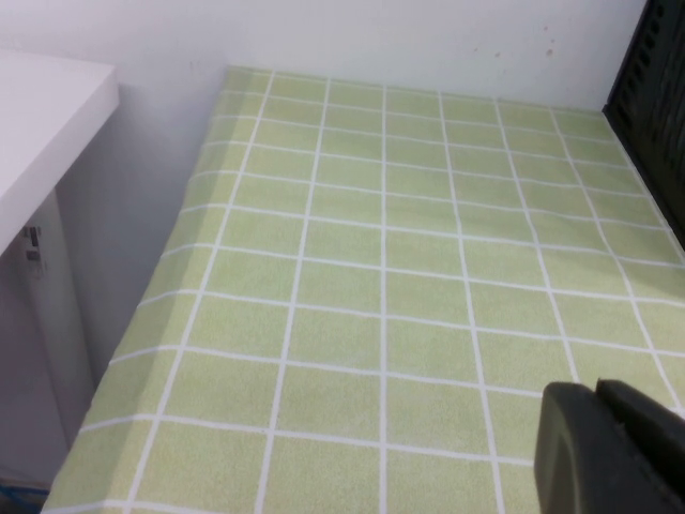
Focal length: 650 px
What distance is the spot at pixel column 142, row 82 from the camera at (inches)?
Around 23.6 inches

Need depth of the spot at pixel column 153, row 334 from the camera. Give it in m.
Around 0.322 meters

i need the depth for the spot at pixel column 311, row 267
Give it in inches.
Around 14.9 inches

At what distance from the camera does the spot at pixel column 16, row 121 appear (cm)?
Around 48.9 centimeters

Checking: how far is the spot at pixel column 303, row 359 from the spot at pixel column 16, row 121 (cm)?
Around 32.0 centimeters

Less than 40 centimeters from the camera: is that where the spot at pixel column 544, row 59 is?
Nope

